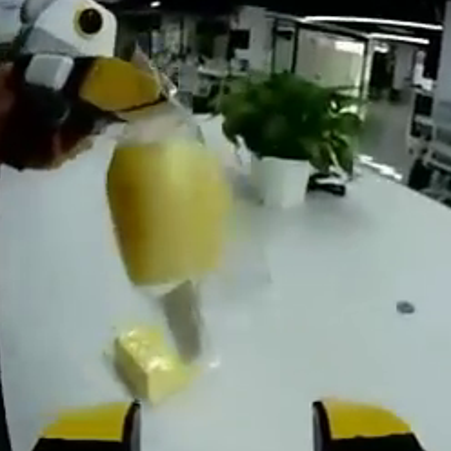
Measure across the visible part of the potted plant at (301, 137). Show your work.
True size ≈ 24.4 cm
Edge pixels: (267, 77), (321, 172)
Apparent size = √((321 − 267)² + (172 − 77)²) = 109 px
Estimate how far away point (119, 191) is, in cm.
18.0
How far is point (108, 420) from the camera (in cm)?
9.0
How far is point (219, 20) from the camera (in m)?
5.546
